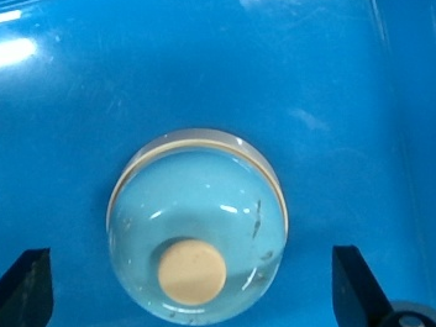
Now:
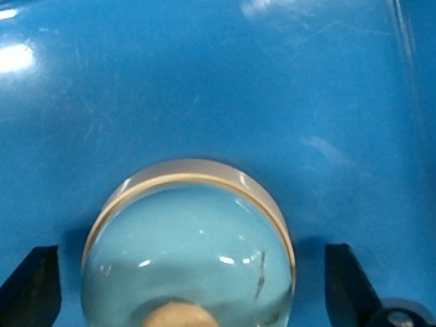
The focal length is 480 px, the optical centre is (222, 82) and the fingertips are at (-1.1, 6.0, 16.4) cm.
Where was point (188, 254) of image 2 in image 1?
[196, 204]
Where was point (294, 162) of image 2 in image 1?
[285, 130]
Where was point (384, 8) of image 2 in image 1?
out of view
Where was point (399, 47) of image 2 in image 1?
[374, 30]
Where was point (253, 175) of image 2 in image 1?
[250, 141]
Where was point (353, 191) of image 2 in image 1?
[336, 155]
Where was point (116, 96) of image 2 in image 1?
[133, 76]
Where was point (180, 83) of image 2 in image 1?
[188, 64]
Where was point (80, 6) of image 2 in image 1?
out of view
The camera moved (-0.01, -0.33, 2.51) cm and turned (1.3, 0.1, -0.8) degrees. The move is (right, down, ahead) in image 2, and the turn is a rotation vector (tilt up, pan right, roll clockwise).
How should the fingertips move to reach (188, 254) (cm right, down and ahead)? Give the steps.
Same point in image 1: (196, 204)
Lens distortion: small
With the camera's turn undone = (196, 204) rotated by (-1.3, -0.1, 0.8) degrees = (193, 215)
Shift in y = 215 - 254 = -39 px
Pixels from centre = 215 - 82 = 133 px
Depth = (focal length * move down - pixels from centre * move ahead) / shift = (480 * (-0.33) - 133 * 2.51) / (-39) = (-158.4 - 333.83) / (-39) = -492.23 / (-39) = 12.6 cm
Right of the camera = (x - centre x) * depth / focal length = (188 - 222) * 12.6 / 480 = -0.9 cm
Down from the camera = (y - centre y) * depth / focal length = (254 - 82) * 12.6 / 480 = 4.5 cm
Offset = (right, down, depth) - fingertips = (-0.9, 4.5, 12.6) - (-1.1, 6.0, 16.4) = (0.2, -1.5, -3.8) cm
Between the fingers? no
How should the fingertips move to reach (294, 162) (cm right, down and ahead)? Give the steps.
Same point in image 1: (285, 130)
Lens distortion: small
With the camera's turn undone = (285, 130) rotated by (-1.3, -0.1, 0.8) degrees = (284, 142)
Shift in y = 142 - 162 = -20 px
Pixels from centre = 142 - 82 = 60 px
Depth = (focal length * move down - pixels from centre * move ahead) / shift = (480 * (-0.33) - 60 * 2.51) / (-20) = (-158.4 - 150.6) / (-20) = -309 / (-20) = 15.4 cm
Right of the camera = (x - centre x) * depth / focal length = (294 - 222) * 15.4 / 480 = 2.3 cm
Down from the camera = (y - centre y) * depth / focal length = (162 - 82) * 15.4 / 480 = 2.6 cm
Offset = (right, down, depth) - fingertips = (2.3, 2.6, 15.4) - (-1.1, 6.0, 16.4) = (3.4, -3.4, -1.0) cm
Between the fingers? no
